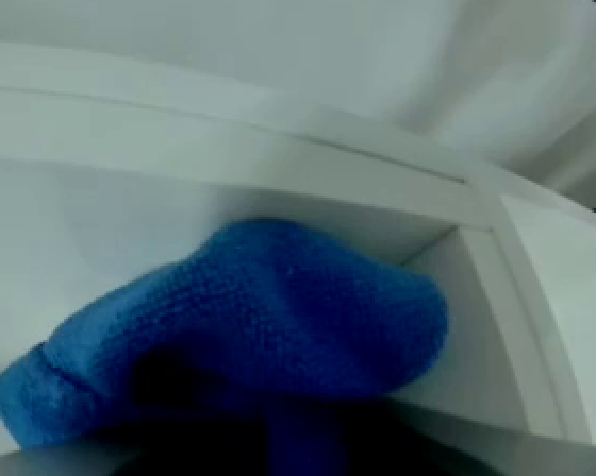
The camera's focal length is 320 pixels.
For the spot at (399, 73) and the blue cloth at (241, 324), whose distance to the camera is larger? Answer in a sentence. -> Of the spot at (399, 73) and the blue cloth at (241, 324), the more remote from the camera is the spot at (399, 73).
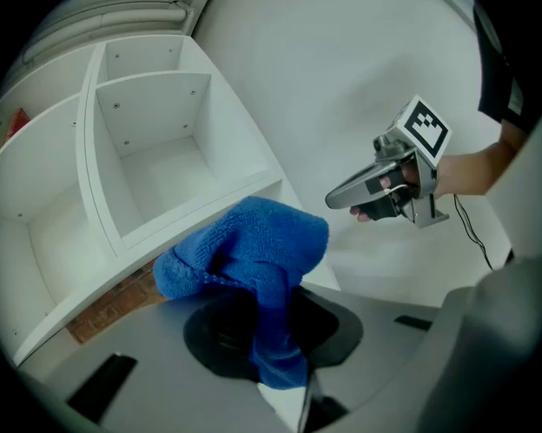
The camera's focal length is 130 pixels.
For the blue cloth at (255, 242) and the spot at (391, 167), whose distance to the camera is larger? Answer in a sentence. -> Of the blue cloth at (255, 242) and the spot at (391, 167), the more remote from the camera is the spot at (391, 167).
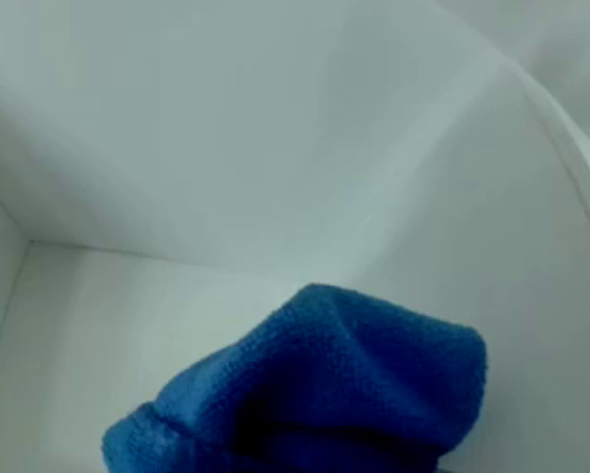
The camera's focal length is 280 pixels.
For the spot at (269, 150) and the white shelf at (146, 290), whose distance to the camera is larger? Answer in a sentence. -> Of the spot at (269, 150) and the white shelf at (146, 290), the more remote from the camera is the white shelf at (146, 290).
